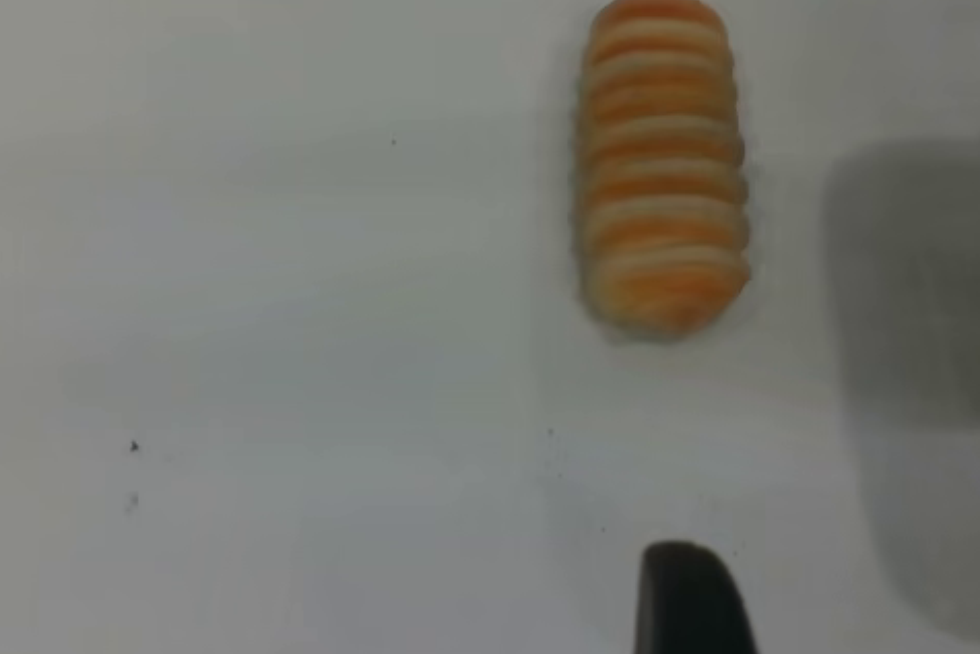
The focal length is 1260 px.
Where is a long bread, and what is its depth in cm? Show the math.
Pixel: (665, 166)
Opposite edges: (572, 166), (743, 166)
Span in pixels = 743 - 572 = 171 px
Actual span ≈ 6.6 cm
Depth = focal length * actual span / span in pixels = 1260 * 6.6 / 171 = 48.6 cm
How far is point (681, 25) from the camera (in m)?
0.51
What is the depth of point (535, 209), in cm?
51.4
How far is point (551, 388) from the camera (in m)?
0.48
